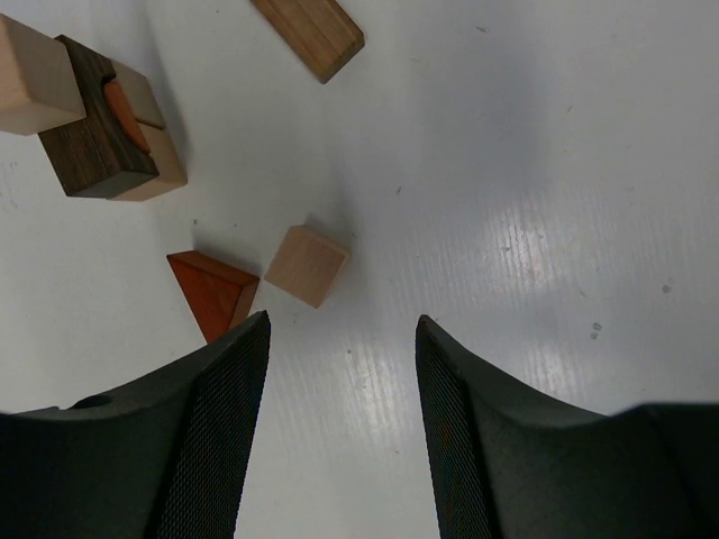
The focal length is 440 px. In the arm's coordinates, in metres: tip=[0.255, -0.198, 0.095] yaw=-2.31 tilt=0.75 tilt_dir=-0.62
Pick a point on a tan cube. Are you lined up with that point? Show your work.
Tan cube: at (308, 263)
Going straight down, the gripper lands at: (367, 282)
Error right in the picture: about -0.026 m
Error up in the picture: about 0.013 m
Picture right, in the arm's axes = (cos(yaw), sin(yaw)) = (cos(-2.31), sin(-2.31)) = (-0.674, -0.739)
Picture up, in the arm's axes = (-sin(yaw), cos(yaw)) = (0.739, -0.674)
Move = error right * picture right + error up * picture up = -0.026 * (-0.674, -0.739) + 0.013 * (0.739, -0.674) = (0.027, 0.010) m
Target = tip + move = (0.255, -0.198) + (0.027, 0.010) = (0.282, -0.188) m
Length of the move = sqrt(0.027^2 + 0.010^2) = 0.029 m
Lined up (within 0.02 m)? 0.029 >= 0.02, so no
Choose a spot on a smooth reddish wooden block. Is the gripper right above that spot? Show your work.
Smooth reddish wooden block: at (218, 291)
Going straight down, the gripper lands at: (367, 282)
Error right in the picture: about -0.072 m
Error up in the picture: about -0.002 m
Picture right, in the arm's axes = (cos(yaw), sin(yaw)) = (cos(-2.31), sin(-2.31)) = (-0.674, -0.739)
Picture up, in the arm's axes = (-sin(yaw), cos(yaw)) = (0.739, -0.674)
Move = error right * picture right + error up * picture up = -0.072 * (-0.674, -0.739) + (-0.002) * (0.739, -0.674) = (0.047, 0.055) m
Target = tip + move = (0.255, -0.198) + (0.047, 0.055) = (0.302, -0.143) m
Length of the move = sqrt(0.047^2 + 0.055^2) = 0.072 m
Lined up (within 0.02 m)? 0.072 >= 0.02, so no
